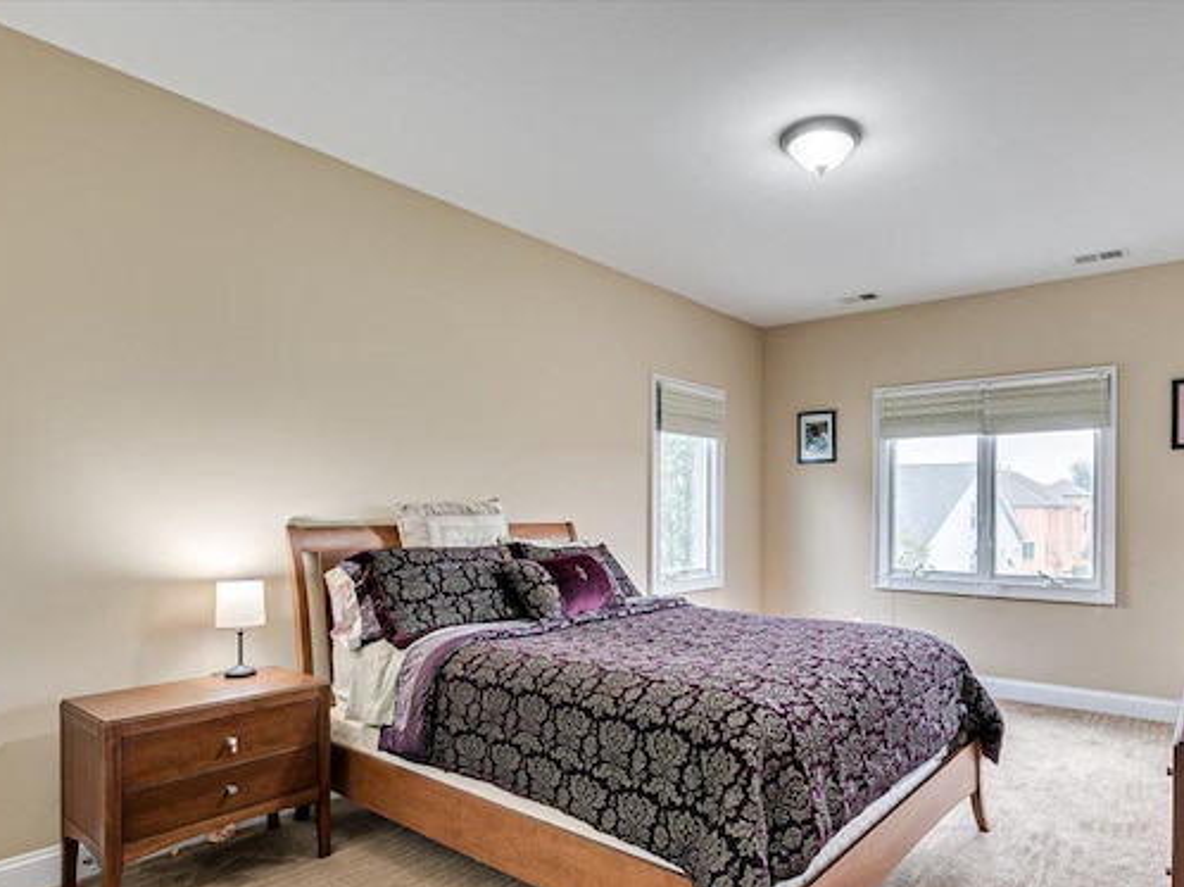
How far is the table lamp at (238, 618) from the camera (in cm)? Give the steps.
Opposite edges: (240, 579), (240, 678)
True span ≈ 35.2 cm
Span in pixels = 678 − 579 = 99 px
Focal length ≈ 730 px
Distance from the camera = focal length × true span ÷ span in pixels = 730 × 35.2 ÷ 99 = 259.6 cm
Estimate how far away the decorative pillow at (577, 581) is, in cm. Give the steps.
Opposite edges: (567, 554), (595, 612)
True span ≈ 28.9 cm
Span in pixels = √((595 − 567)² + (612 − 554)²) = 64 px
Distance from the camera = focal length × true span ÷ span in pixels = 730 × 28.9 ÷ 64 = 329.6 cm
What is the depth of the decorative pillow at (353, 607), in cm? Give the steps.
Opposite edges: (343, 560), (359, 648)
True span ≈ 35.2 cm
Span in pixels = √((359 − 343)² + (648 − 560)²) = 89 px
Distance from the camera = focal length × true span ÷ span in pixels = 730 × 35.2 ÷ 89 = 288.7 cm
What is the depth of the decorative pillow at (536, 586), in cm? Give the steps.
Opposite edges: (514, 559), (551, 620)
True span ≈ 30.5 cm
Span in pixels = √((551 − 514)² + (620 − 559)²) = 71 px
Distance from the camera = focal length × true span ÷ span in pixels = 730 × 30.5 ÷ 71 = 313.6 cm
